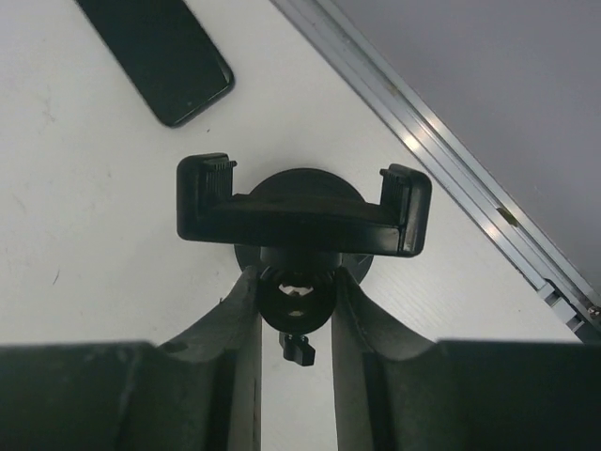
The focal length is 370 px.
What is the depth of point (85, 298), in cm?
30.0
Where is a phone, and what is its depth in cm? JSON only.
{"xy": [172, 61], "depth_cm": 28.6}
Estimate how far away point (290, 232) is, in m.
0.105
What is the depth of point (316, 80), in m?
0.293
